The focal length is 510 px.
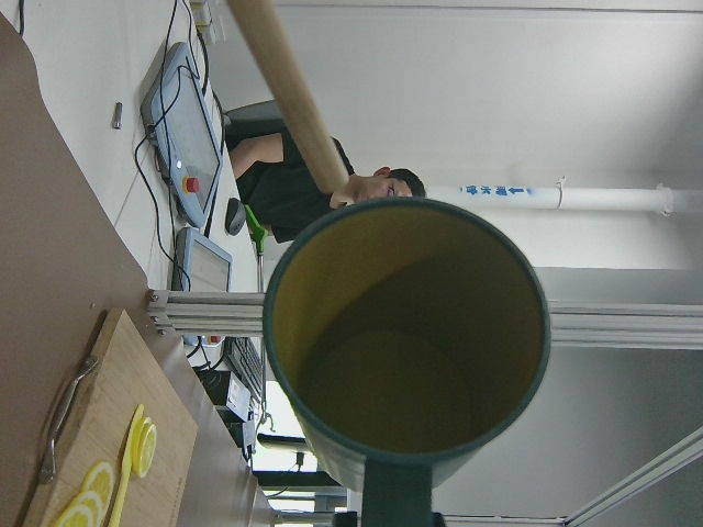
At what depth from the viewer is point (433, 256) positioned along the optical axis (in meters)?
0.164

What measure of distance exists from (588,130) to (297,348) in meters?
2.989

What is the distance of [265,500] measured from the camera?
1454mm

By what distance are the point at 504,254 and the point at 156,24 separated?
938 mm

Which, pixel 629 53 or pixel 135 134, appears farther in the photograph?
pixel 629 53

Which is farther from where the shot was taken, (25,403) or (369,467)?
(25,403)

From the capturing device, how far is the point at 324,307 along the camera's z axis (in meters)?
0.176

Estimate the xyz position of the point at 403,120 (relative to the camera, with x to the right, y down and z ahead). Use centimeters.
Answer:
(27.4, -78.1, 272.5)

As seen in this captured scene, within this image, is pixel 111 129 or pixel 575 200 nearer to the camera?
pixel 111 129

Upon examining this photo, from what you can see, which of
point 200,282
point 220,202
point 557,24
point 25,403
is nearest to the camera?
point 25,403

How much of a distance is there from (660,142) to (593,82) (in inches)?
24.35

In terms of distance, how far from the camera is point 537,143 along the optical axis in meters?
2.834

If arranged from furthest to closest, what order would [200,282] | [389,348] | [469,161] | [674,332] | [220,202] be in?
[469,161], [220,202], [200,282], [674,332], [389,348]

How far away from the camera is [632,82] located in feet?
8.298

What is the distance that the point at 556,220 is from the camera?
9.072 feet

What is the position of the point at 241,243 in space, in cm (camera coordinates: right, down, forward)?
(-32.4, -6.8, 149.2)

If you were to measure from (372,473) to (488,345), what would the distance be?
2.87 inches

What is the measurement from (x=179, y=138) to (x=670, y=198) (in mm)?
2625

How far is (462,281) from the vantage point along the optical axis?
16.5cm

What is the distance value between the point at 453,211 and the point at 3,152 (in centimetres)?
37.5

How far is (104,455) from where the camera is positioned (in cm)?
50.5

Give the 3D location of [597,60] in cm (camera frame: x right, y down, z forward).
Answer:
(117.3, -98.6, 244.2)

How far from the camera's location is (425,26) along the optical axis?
7.619 ft
